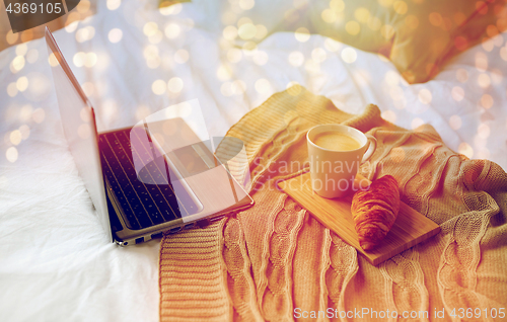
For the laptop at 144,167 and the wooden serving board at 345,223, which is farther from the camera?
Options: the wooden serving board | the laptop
the laptop
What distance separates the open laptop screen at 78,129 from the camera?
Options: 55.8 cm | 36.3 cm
55.8 cm
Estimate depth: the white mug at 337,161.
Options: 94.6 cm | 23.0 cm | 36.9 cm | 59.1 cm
59.1 cm
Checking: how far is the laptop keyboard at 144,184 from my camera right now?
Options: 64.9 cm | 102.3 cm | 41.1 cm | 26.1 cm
64.9 cm
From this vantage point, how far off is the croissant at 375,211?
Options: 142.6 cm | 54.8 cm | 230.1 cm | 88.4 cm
54.8 cm
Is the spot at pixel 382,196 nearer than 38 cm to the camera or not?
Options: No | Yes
No
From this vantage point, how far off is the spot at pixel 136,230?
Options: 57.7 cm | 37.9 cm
57.7 cm
